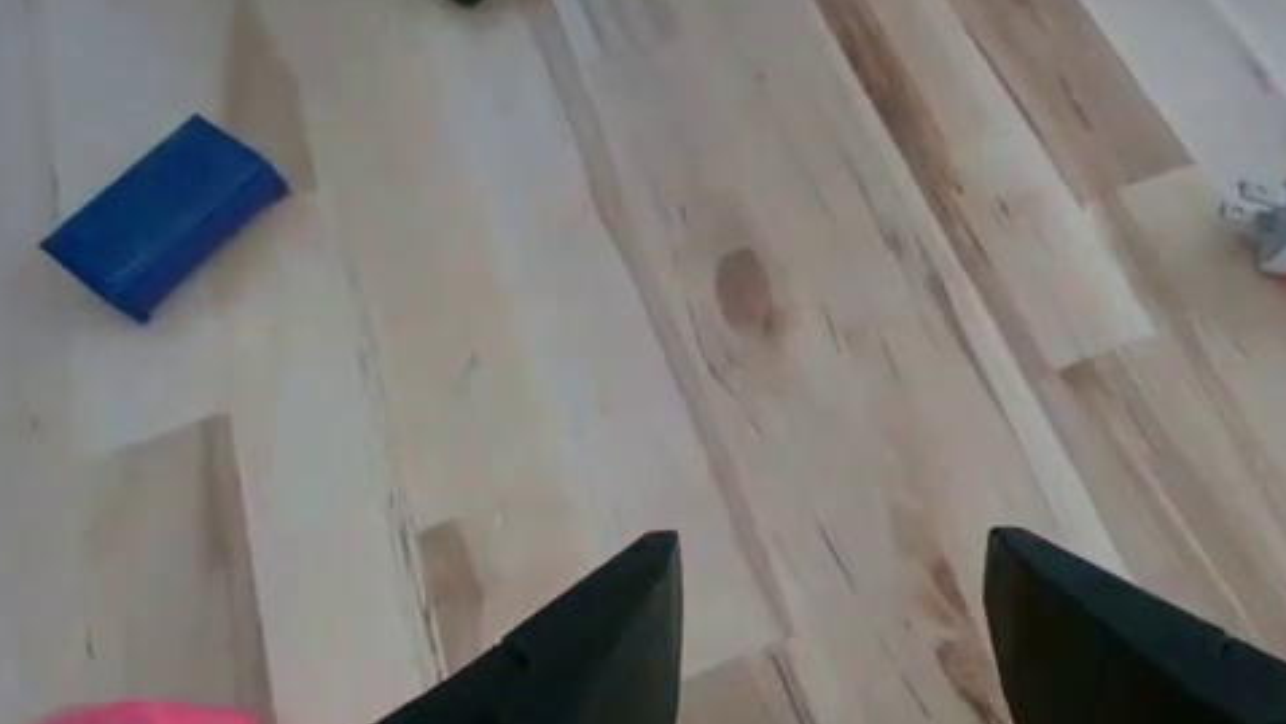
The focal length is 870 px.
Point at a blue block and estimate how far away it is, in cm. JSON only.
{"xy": [154, 224], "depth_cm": 26.2}
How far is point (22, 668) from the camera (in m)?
0.227
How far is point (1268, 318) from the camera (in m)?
0.259
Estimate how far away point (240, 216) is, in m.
0.274
